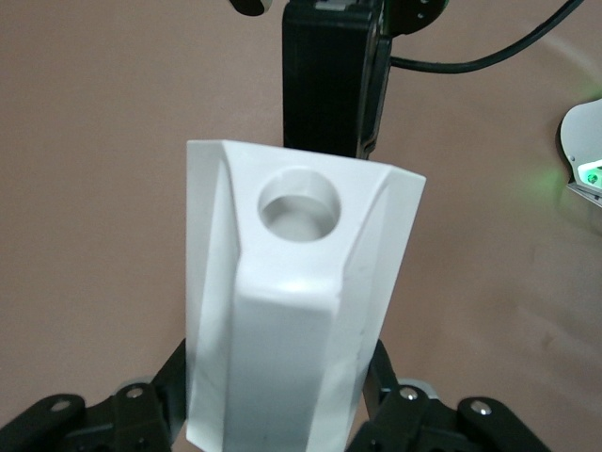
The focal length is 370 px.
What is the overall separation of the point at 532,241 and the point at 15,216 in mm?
785

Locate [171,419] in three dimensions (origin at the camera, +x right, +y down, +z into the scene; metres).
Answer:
(-0.044, 0.063, 0.121)

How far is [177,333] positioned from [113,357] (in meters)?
0.083

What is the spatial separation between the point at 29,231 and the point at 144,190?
0.150m

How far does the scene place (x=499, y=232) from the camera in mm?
613

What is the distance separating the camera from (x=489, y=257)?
602mm

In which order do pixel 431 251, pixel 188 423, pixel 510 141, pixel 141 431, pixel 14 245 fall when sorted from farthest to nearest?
pixel 510 141 → pixel 431 251 → pixel 14 245 → pixel 188 423 → pixel 141 431

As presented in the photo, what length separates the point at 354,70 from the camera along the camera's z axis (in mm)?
165

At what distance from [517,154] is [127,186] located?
643 mm

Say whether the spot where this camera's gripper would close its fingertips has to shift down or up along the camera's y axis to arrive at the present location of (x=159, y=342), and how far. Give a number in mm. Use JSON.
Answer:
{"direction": "down", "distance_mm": 87}

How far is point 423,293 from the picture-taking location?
0.569m

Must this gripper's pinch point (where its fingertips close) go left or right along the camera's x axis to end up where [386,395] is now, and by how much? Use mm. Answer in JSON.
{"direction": "right", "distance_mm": 37}

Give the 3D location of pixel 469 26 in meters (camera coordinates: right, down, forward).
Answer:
(0.303, -0.371, 0.660)

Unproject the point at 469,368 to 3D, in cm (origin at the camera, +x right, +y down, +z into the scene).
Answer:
(26.0, 21.8, 56.9)

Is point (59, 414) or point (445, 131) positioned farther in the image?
point (445, 131)

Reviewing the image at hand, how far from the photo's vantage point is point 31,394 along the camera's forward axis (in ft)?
1.460

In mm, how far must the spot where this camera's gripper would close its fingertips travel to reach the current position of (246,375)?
51

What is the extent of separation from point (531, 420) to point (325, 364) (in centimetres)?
64.3

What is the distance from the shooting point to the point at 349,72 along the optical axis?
16.6 cm

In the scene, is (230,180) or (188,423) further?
(188,423)

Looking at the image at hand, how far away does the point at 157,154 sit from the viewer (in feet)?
1.691

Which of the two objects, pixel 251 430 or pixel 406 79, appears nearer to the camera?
pixel 251 430

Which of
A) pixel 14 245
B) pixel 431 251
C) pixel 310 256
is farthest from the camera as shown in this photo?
pixel 431 251

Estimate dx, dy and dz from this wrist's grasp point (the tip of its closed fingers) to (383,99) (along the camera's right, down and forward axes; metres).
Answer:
(0.053, -0.132, 0.030)

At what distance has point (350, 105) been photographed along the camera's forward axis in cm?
17.7

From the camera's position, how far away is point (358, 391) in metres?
0.145

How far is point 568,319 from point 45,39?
92.3 cm
